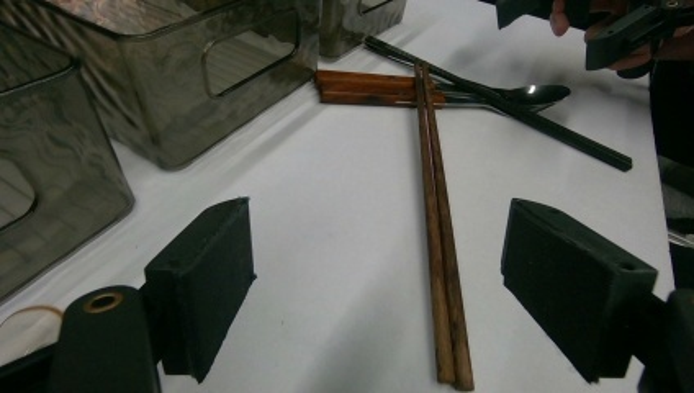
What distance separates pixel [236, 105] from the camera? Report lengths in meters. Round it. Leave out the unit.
0.22
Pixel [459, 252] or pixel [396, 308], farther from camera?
pixel [459, 252]
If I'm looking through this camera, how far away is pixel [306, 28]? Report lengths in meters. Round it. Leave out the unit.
0.25
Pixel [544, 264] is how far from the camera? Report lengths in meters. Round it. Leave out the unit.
0.08
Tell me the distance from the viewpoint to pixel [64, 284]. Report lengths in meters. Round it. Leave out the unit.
0.15
